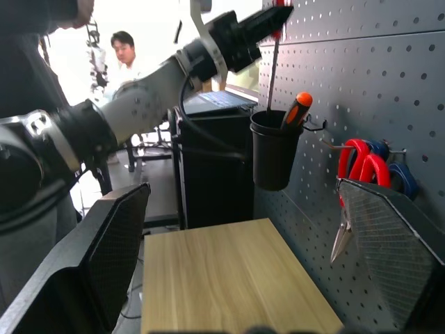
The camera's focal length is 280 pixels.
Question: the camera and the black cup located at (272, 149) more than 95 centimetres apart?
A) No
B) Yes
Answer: A

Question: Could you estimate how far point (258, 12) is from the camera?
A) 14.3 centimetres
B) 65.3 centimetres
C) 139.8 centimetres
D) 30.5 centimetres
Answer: D

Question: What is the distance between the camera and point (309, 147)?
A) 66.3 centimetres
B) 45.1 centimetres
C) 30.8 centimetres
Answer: B

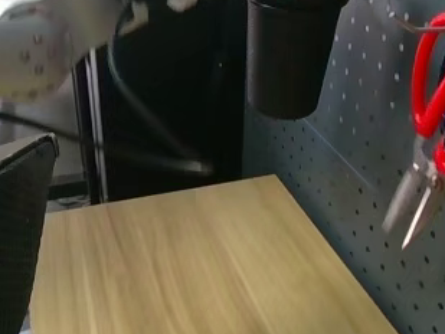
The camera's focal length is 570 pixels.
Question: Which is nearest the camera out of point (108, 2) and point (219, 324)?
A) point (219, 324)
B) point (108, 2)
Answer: B

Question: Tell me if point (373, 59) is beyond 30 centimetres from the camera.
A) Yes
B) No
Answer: A

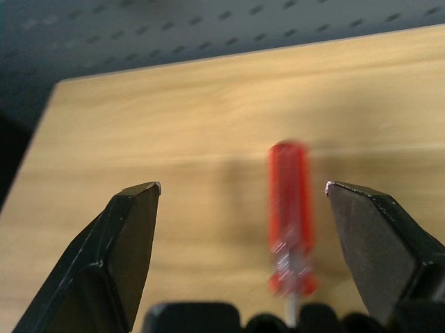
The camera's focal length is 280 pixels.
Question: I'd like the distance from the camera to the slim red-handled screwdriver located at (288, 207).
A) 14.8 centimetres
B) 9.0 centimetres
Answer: A

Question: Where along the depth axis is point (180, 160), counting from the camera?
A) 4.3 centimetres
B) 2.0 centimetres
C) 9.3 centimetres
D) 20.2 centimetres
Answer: D

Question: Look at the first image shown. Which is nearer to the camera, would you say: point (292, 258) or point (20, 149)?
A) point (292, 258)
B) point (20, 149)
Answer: B

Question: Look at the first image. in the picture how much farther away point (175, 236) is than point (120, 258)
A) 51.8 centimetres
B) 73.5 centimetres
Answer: A

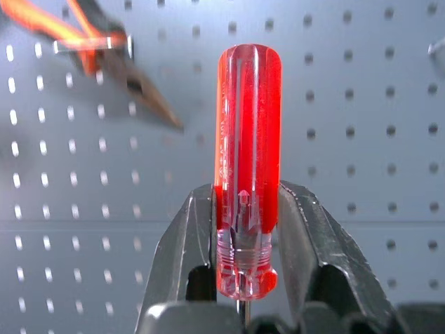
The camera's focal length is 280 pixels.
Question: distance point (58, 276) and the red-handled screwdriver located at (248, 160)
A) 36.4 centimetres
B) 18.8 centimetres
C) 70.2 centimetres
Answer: B

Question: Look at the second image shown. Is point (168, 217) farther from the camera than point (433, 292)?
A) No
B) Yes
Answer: B

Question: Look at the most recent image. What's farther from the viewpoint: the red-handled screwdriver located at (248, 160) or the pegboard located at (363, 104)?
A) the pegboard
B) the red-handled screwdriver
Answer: A

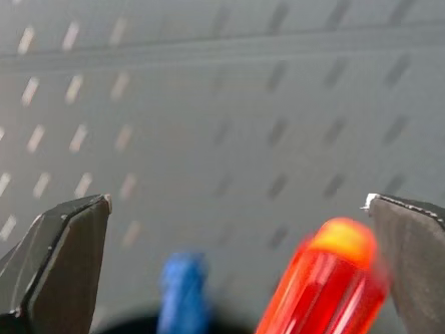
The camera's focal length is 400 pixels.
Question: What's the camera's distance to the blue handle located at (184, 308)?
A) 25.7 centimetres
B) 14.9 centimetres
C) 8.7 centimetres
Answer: B

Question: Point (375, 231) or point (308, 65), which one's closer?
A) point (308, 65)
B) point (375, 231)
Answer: B

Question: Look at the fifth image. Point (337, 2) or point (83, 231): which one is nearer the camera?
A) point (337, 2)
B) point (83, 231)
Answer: B

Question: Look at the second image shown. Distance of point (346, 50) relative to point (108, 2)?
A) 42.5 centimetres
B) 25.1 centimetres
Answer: B

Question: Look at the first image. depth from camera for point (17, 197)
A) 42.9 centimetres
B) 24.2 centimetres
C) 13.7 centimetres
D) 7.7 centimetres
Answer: B

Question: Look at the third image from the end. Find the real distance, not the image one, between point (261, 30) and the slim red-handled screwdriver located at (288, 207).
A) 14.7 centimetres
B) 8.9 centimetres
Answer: A

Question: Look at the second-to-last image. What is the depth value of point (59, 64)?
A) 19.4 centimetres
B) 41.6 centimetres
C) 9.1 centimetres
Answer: A

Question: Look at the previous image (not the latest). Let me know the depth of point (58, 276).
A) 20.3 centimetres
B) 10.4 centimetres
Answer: A

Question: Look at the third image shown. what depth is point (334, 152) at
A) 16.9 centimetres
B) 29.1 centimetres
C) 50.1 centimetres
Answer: A

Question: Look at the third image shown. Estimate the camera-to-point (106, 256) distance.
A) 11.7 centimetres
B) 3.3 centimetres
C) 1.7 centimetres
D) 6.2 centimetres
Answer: D

